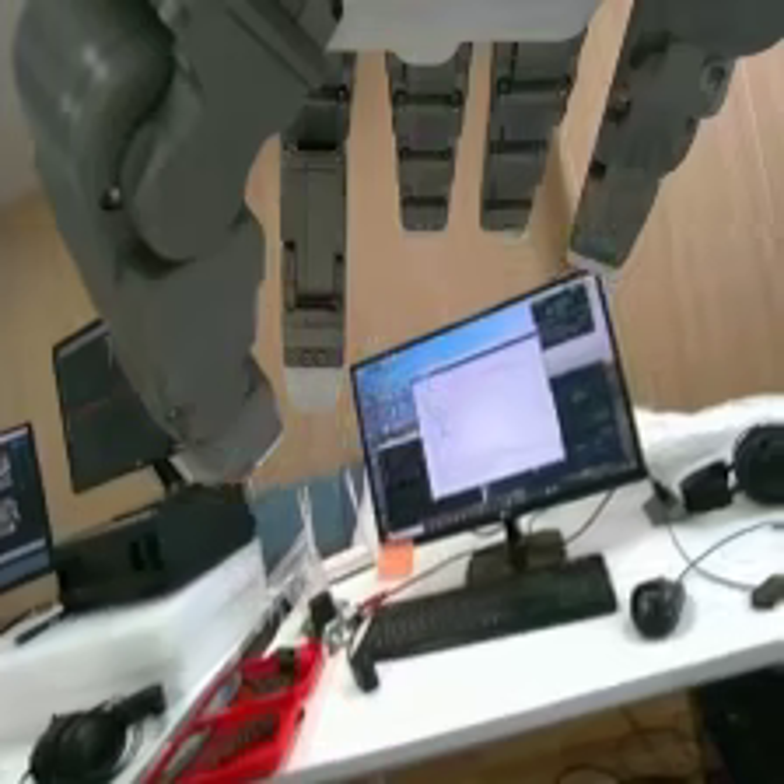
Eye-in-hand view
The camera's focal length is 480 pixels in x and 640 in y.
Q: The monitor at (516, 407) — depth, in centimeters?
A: Roughly 96.5 cm.
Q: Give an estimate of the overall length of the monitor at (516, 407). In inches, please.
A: Estimated 20.6 in.
